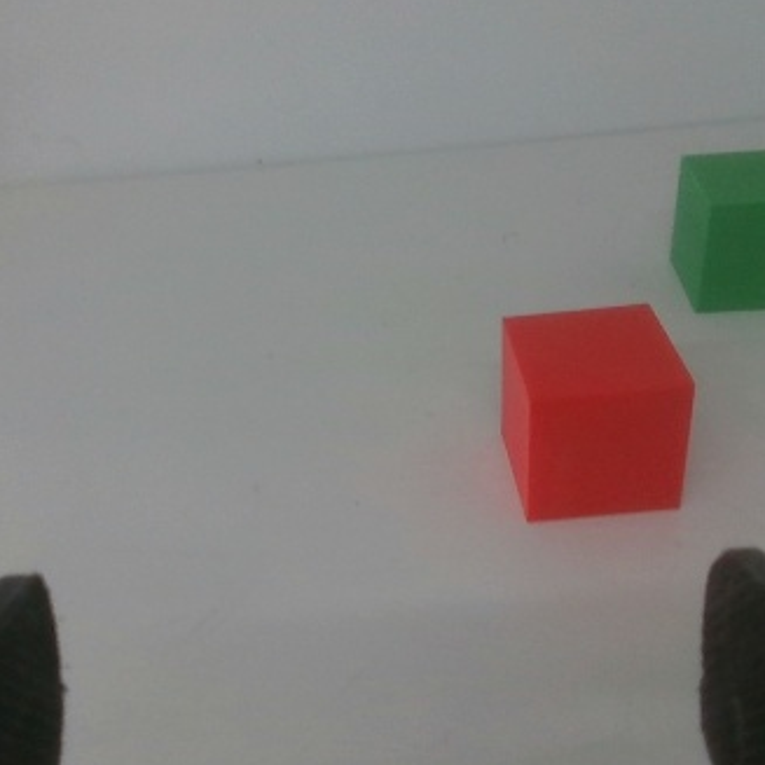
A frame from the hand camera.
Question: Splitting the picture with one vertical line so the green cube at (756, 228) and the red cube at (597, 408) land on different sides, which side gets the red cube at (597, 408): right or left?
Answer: left

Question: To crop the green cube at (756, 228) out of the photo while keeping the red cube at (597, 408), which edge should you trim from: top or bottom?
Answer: top

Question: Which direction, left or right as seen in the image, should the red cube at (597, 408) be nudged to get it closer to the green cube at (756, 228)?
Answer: right

